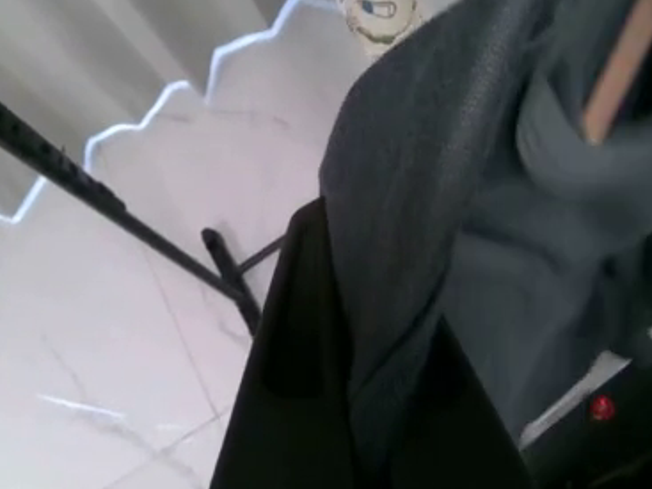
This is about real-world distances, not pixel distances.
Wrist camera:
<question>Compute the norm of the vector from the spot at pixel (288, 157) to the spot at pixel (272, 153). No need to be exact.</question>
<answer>4 cm</answer>
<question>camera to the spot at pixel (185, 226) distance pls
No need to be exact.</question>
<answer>132 cm</answer>
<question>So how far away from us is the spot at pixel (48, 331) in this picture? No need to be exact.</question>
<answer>131 cm</answer>
